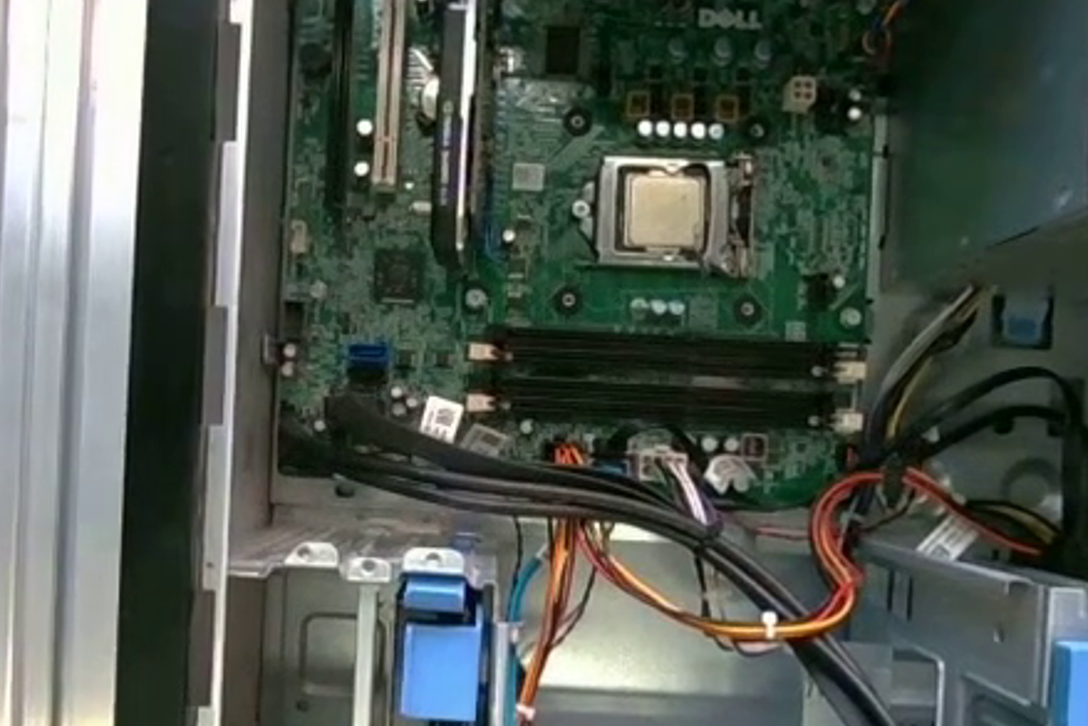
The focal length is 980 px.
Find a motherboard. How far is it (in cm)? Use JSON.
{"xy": [583, 139], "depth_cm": 41.1}
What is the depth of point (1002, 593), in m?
0.284
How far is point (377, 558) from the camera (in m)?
0.274
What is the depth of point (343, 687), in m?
0.429
